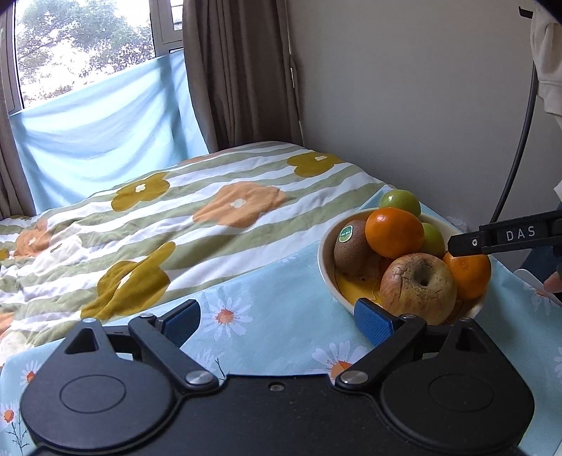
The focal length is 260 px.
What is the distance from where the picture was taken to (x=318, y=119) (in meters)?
1.216

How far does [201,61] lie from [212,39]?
0.136 meters

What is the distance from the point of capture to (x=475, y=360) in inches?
2.22

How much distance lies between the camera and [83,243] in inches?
28.42

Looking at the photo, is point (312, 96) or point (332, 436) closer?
point (332, 436)

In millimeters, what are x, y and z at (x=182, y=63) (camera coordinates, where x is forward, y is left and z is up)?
(1101, 506, 975)

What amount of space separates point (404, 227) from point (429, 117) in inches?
27.75

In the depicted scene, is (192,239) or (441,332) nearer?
(441,332)

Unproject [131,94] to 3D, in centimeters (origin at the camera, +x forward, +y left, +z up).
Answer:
(108.7, 78.0, 80.6)

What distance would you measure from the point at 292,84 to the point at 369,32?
60.5 cm

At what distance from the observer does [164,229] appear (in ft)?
2.421

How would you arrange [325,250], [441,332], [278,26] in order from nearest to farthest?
[441,332] → [325,250] → [278,26]

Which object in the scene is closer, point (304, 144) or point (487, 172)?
point (487, 172)

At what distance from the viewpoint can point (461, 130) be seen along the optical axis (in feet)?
1.924

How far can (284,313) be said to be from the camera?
0.865ft

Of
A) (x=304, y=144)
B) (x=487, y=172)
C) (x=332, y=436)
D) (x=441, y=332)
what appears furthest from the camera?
(x=304, y=144)

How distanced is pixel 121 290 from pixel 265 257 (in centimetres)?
35.7

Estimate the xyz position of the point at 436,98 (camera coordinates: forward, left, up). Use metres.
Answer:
(0.611, -0.506, 0.454)

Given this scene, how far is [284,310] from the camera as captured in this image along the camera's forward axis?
0.875ft

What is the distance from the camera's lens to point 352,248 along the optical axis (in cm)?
27.1

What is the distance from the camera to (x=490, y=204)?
1.920 ft

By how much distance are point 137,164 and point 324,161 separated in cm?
103.9

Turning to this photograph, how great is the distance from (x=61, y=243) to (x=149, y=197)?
0.403 meters
